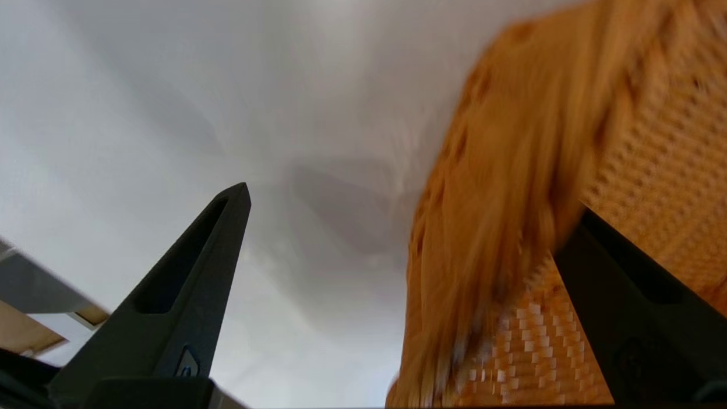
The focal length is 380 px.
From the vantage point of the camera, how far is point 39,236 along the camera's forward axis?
0.477ft

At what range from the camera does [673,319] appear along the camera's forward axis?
0.070 meters

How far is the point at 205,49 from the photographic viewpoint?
0.124m

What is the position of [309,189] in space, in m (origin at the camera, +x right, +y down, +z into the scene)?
(-0.023, -0.007, 0.162)

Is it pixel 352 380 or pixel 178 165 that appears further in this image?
pixel 352 380

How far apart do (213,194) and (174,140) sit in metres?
0.026

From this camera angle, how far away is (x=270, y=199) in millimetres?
160

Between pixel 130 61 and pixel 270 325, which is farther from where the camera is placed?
pixel 270 325

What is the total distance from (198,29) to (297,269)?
11.1 centimetres

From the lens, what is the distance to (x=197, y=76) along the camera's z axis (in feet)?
0.420

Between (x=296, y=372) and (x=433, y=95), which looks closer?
(x=433, y=95)

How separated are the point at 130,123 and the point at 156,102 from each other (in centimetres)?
1.2

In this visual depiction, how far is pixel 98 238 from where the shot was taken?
151 mm

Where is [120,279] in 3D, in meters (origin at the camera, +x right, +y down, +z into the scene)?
(-0.106, 0.033, 0.164)

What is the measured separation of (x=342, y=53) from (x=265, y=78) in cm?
2.9

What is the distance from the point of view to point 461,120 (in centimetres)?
15.6

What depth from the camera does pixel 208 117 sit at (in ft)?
0.447
